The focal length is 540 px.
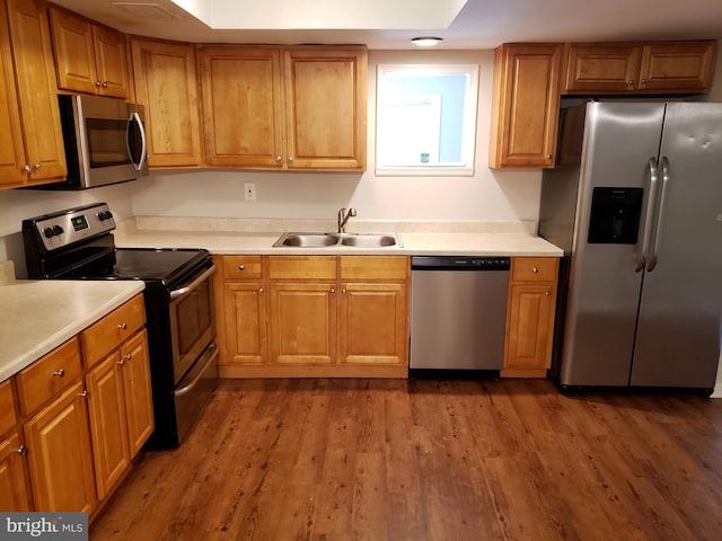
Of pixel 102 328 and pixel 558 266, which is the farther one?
pixel 558 266

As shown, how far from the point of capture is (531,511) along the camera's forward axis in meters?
2.26

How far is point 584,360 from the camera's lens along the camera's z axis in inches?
127

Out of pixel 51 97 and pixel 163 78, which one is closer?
pixel 51 97

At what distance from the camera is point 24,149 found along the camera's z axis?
212 cm

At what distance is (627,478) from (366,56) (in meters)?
2.68

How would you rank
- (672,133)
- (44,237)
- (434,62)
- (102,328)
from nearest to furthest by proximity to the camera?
(102,328)
(44,237)
(672,133)
(434,62)

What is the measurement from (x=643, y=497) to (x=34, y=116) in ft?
9.92

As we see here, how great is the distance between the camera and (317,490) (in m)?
2.37

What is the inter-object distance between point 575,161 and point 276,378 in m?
2.25

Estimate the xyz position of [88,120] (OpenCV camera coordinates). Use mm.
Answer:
(-1242, -687, 2453)

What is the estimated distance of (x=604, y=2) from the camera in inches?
93.5

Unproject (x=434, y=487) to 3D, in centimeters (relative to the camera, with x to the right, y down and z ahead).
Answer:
(33, 97, 241)

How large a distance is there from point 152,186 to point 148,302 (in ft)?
5.01

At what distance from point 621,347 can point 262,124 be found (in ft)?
8.40

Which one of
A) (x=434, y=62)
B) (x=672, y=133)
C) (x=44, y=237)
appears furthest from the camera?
(x=434, y=62)

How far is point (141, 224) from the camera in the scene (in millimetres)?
3764

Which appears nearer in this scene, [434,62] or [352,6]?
[352,6]

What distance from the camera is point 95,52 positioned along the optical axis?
2.64m

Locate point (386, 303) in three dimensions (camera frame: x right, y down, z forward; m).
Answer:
(0.16, 0.21, 3.34)

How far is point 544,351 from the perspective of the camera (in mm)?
3396

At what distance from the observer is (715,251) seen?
3.03 meters

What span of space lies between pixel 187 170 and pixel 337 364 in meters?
1.69
